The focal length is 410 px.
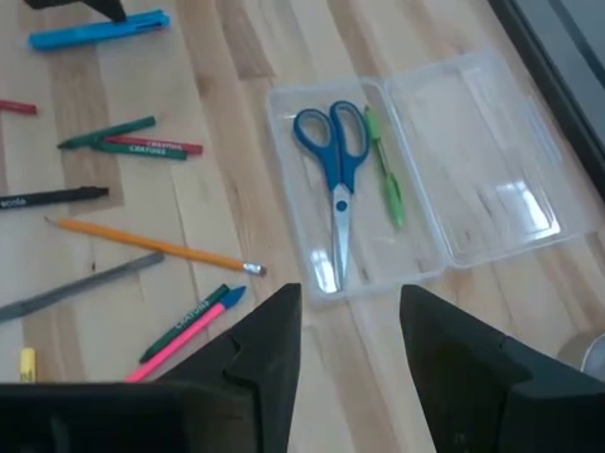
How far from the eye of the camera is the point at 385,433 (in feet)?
1.08

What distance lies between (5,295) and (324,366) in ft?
0.85

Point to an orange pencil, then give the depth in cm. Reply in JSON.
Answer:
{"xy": [155, 246], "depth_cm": 35.3}

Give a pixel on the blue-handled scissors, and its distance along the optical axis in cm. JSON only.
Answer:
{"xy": [335, 159], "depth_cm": 40.4}

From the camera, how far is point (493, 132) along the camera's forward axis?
1.511ft

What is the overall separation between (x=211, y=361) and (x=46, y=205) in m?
0.36

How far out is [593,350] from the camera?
350 mm

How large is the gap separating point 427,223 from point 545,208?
5.58 inches

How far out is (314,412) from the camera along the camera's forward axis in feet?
1.08

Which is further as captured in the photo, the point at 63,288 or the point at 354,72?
the point at 354,72

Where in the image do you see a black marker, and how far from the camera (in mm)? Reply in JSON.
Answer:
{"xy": [11, 200], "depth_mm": 347}

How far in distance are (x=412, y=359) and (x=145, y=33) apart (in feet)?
1.49

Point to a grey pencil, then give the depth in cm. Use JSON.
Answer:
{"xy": [59, 292], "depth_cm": 33.0}

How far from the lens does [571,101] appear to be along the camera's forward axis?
0.48 meters

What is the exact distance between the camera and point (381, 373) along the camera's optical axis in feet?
1.14

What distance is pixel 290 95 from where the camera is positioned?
0.43 metres

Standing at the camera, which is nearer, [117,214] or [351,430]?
[351,430]

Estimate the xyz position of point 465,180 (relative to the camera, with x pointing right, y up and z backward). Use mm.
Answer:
(174, 49, -431)

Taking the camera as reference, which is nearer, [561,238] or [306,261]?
[306,261]

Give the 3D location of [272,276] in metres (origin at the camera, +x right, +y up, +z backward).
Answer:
(-0.026, -0.044, -0.363)

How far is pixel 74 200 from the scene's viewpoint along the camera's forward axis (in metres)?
0.36

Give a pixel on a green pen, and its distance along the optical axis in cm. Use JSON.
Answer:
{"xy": [388, 183], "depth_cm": 40.8}
